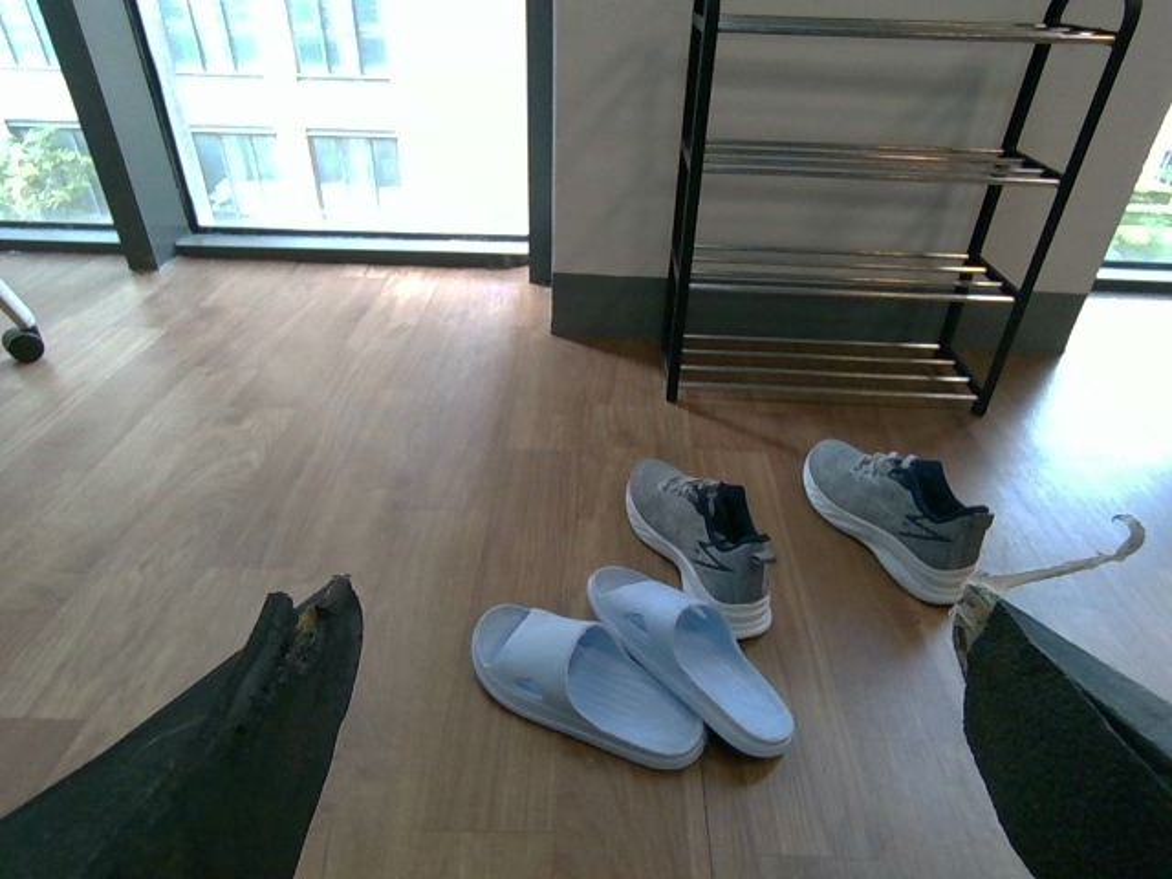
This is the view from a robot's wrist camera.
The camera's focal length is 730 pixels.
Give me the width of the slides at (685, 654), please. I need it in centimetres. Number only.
8.3

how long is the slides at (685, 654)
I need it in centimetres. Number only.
23.3

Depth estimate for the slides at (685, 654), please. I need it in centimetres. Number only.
66.8

